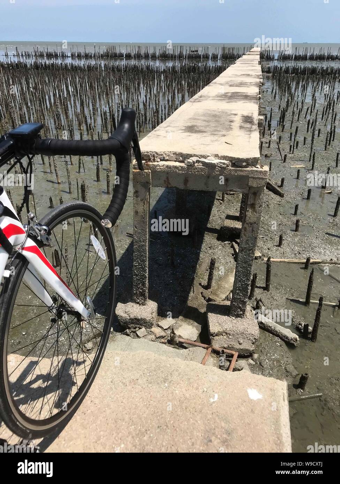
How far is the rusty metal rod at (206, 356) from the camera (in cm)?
392.2
